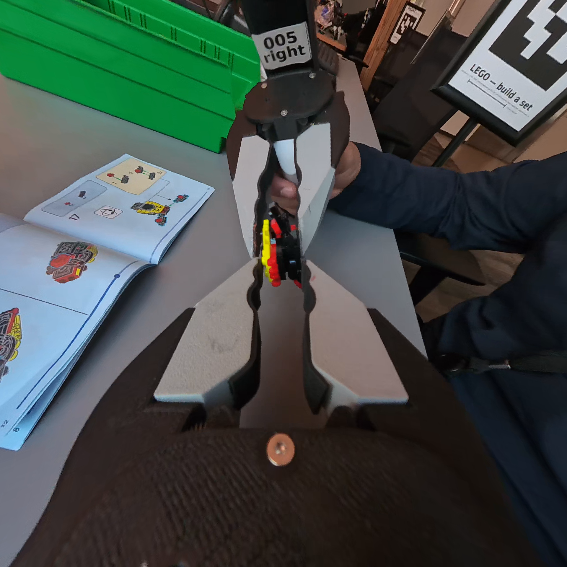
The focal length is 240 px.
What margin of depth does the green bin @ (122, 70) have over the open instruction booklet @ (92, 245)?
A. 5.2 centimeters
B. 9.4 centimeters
B
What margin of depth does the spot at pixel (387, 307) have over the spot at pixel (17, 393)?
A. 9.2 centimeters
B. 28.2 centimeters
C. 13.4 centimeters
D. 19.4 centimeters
C
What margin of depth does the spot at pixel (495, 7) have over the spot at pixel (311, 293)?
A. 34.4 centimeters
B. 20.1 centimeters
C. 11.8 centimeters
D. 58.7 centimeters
A
